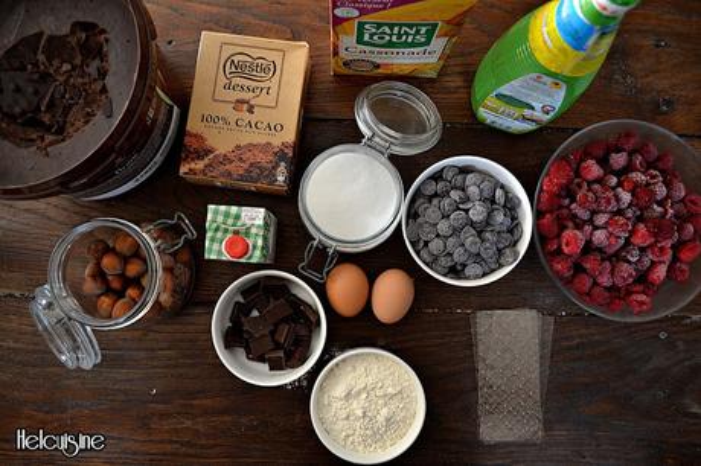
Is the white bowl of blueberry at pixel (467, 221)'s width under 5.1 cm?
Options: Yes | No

No

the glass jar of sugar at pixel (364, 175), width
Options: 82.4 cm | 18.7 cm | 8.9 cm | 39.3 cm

8.9 cm

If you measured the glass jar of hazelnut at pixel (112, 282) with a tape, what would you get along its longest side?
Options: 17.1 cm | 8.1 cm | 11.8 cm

17.1 cm

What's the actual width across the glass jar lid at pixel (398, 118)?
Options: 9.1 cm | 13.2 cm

9.1 cm

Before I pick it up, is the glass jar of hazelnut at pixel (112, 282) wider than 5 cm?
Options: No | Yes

Yes

